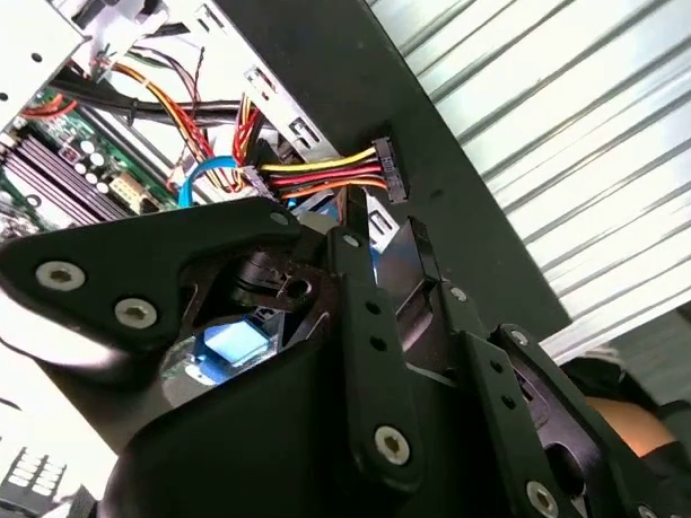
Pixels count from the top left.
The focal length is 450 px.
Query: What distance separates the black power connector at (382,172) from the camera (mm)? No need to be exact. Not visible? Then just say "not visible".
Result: 149
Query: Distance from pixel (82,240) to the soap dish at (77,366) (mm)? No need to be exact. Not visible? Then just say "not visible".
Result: not visible
